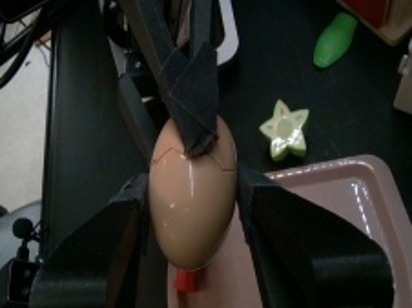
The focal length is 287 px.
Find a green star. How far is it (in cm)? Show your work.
Location: (283, 128)
Endpoints: (259, 128), (303, 132)
Size in the image = √((303 − 259)² + (132 − 128)²) = 44 px
Real size ≈ 4.1 cm
Distance from the camera = focal length × real size ÷ size in the image = 287 × 4.1 ÷ 44 = 26.7 cm
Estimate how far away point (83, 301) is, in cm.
7.1
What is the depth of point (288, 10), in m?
0.370
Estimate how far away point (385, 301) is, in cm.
7.1
